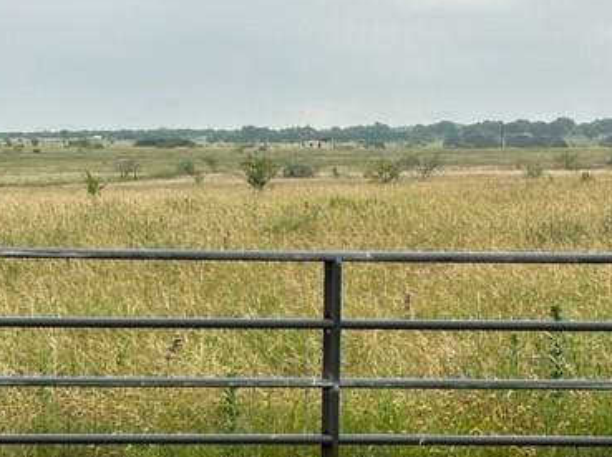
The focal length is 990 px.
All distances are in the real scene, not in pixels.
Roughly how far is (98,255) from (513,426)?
8.00 feet

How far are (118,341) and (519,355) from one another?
9.61 ft

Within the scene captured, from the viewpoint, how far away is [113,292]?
9.79 m

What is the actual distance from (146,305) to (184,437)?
4.45 m

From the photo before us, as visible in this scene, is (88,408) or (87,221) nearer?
(88,408)

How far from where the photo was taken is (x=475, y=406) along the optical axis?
18.0 feet

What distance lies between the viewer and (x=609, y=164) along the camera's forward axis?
7858 cm

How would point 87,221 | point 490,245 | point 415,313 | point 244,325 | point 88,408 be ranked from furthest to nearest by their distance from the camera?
point 87,221 > point 490,245 > point 415,313 > point 88,408 > point 244,325

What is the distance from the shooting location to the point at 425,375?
20.7ft

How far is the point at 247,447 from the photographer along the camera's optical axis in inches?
204

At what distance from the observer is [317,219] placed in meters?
19.5

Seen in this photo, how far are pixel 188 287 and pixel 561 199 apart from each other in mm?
16090

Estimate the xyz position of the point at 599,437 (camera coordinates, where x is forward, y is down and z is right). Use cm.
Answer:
(487, 105, 147)

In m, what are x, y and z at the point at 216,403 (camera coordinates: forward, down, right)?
(5.67, 1.00, -0.51)

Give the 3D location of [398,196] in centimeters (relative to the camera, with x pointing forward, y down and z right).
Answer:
(2642, -86, 248)

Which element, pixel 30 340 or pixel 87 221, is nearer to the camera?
pixel 30 340

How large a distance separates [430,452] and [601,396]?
3.75ft

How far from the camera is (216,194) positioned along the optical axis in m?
31.1

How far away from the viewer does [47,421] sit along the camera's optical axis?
17.5ft

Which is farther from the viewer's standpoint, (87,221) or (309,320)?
(87,221)

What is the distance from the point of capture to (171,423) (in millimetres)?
5508

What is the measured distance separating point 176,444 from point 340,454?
33.3 inches

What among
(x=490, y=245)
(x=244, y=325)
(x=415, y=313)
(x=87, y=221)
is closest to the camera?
(x=244, y=325)
